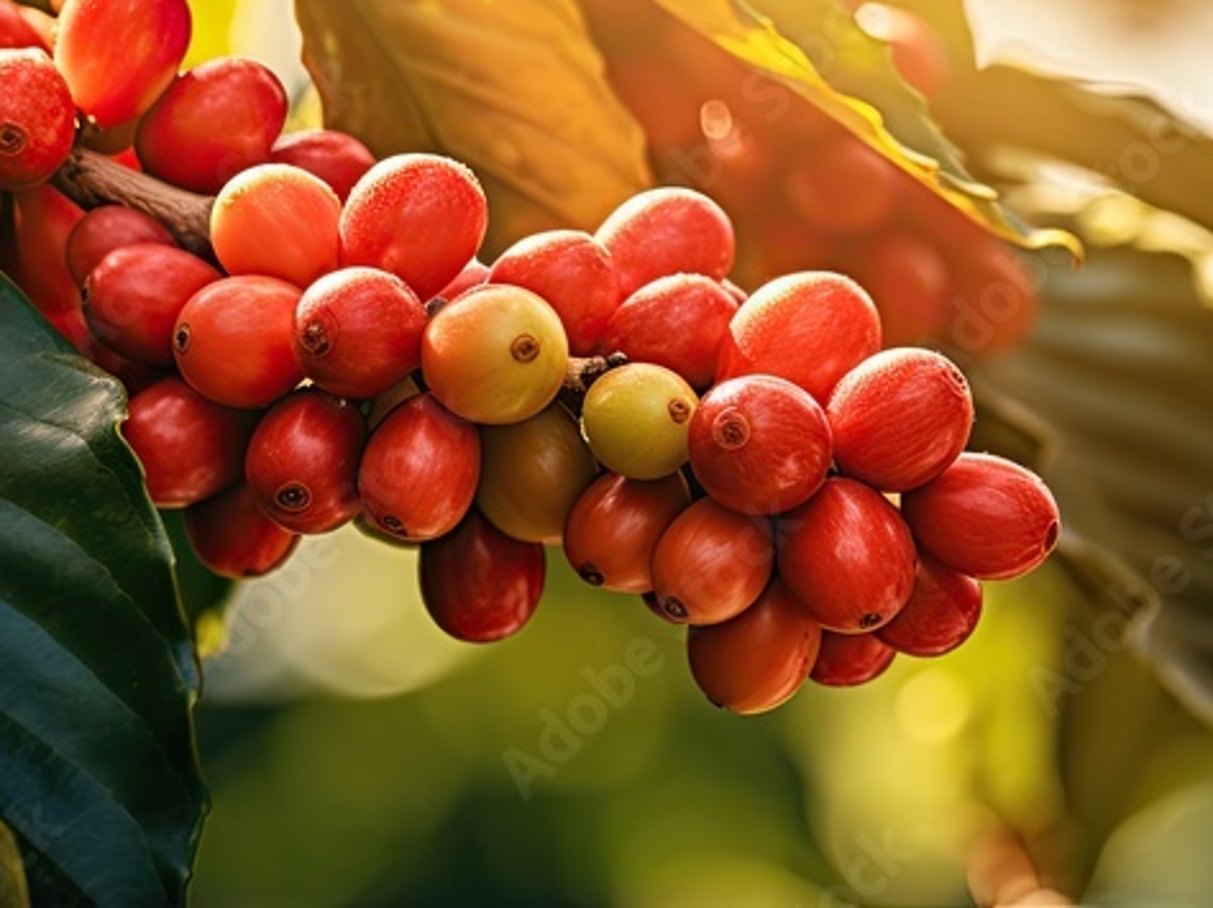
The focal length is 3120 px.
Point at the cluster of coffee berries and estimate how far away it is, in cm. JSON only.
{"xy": [561, 418], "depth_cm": 28.1}
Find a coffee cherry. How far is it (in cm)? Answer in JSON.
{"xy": [121, 39], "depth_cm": 29.4}
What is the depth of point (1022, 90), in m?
0.425
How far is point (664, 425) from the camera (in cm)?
27.0
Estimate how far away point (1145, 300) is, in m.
0.411
